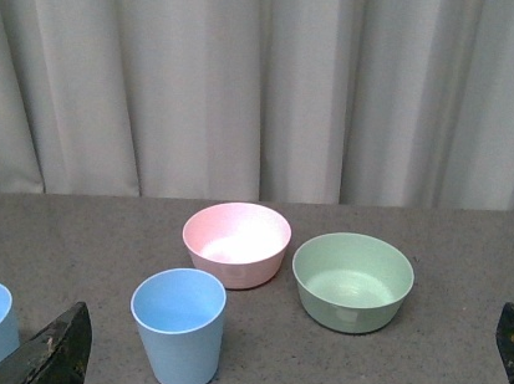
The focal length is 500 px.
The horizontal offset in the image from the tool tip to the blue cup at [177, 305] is 2.7 inches left.
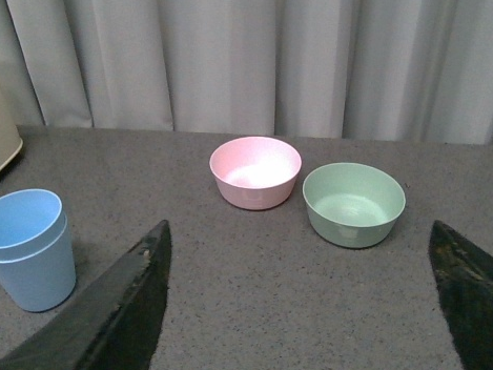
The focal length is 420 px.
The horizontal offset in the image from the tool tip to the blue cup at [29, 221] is 9.3 inches left.
